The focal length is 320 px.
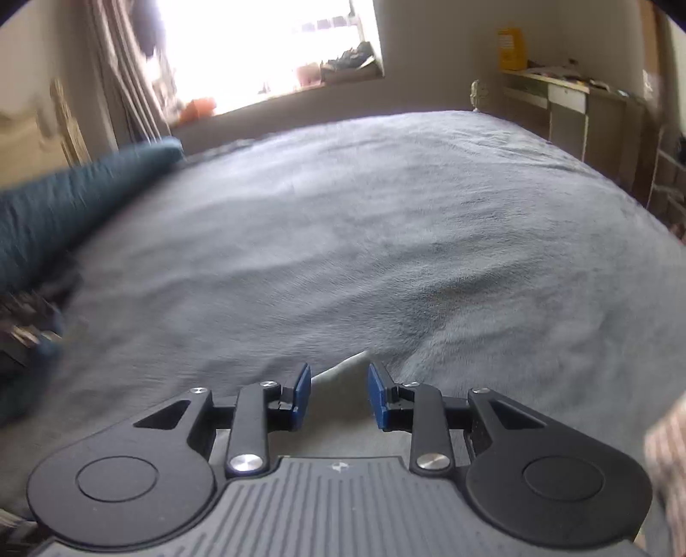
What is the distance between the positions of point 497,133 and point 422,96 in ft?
3.310

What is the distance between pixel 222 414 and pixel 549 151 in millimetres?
913

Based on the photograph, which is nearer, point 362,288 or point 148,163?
point 362,288

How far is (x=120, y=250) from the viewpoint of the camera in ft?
2.087

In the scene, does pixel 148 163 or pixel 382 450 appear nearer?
pixel 382 450

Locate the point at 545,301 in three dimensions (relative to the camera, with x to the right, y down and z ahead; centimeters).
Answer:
(22.2, 0.6, 29.7)

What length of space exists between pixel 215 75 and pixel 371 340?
2331 millimetres

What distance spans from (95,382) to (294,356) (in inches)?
11.66

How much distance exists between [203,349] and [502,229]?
0.420 metres

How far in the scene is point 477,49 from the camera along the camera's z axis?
1271mm

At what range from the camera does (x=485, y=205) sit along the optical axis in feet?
1.496

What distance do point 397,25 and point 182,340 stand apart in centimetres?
184.9

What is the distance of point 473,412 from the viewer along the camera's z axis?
0.079m

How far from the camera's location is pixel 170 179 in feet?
3.313

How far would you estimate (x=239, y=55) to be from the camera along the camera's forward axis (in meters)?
1.720

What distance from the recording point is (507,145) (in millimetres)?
677

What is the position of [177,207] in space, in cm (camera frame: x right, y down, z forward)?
(-42.7, -23.0, 73.2)

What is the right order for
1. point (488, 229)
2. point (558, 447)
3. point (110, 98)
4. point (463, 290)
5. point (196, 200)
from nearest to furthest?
1. point (558, 447)
2. point (463, 290)
3. point (488, 229)
4. point (196, 200)
5. point (110, 98)

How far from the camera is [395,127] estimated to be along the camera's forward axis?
89.7 cm

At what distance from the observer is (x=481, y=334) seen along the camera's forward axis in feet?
0.941

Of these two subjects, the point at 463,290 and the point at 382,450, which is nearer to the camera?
the point at 382,450

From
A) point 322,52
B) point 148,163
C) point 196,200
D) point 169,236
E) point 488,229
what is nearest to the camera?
point 488,229

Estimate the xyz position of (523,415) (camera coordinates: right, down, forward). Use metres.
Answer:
(0.049, 0.032, 0.071)
